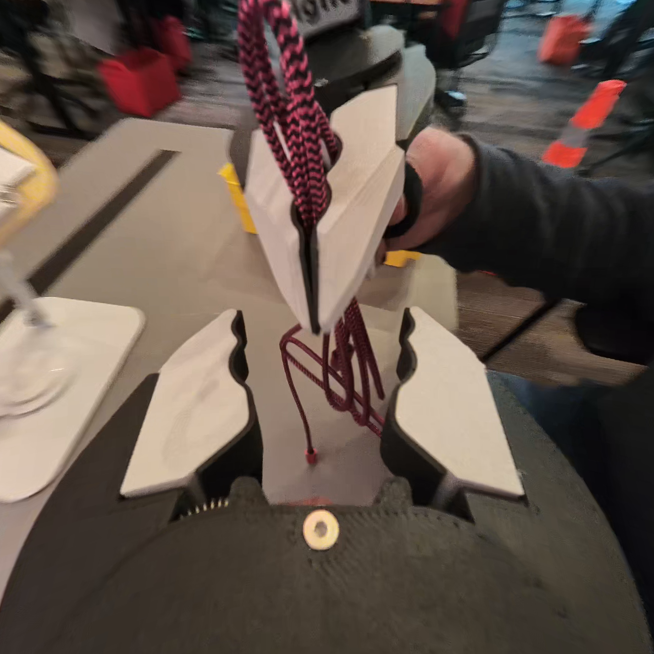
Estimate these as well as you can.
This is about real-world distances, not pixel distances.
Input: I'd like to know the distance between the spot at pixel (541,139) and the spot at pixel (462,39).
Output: 3.2 ft
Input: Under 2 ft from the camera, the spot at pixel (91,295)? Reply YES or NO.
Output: YES
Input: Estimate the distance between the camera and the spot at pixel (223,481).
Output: 0.2 ft
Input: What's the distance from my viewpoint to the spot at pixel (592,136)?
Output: 7.3 ft
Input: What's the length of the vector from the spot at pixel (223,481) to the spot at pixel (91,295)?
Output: 1.5 ft
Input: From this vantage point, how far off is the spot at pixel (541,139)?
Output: 7.2 ft
